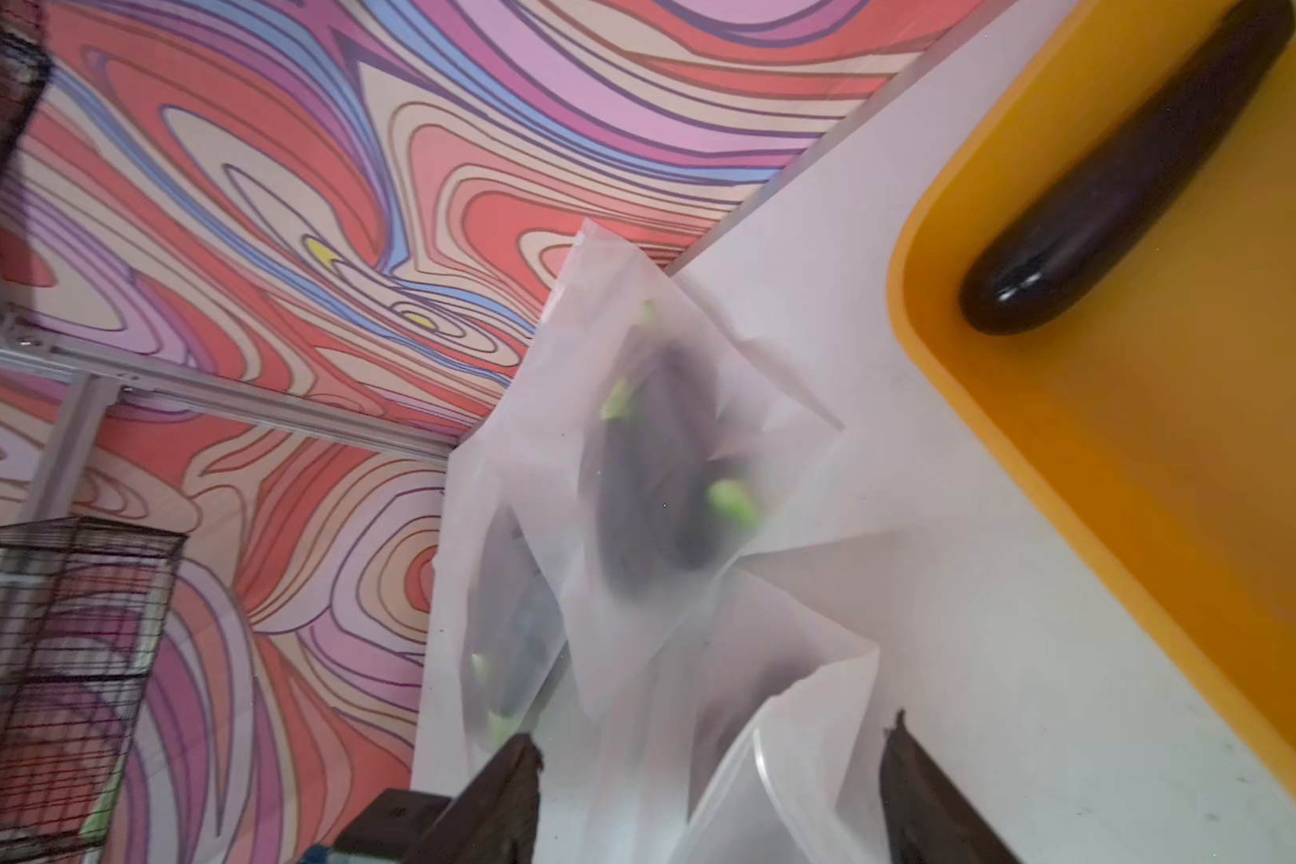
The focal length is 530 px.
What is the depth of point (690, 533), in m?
0.343
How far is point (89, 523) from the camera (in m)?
0.521
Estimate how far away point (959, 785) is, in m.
0.235
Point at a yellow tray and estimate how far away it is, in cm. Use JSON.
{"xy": [1244, 423], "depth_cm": 19.3}
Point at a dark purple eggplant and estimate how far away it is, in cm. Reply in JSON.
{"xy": [1080, 228], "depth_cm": 21.8}
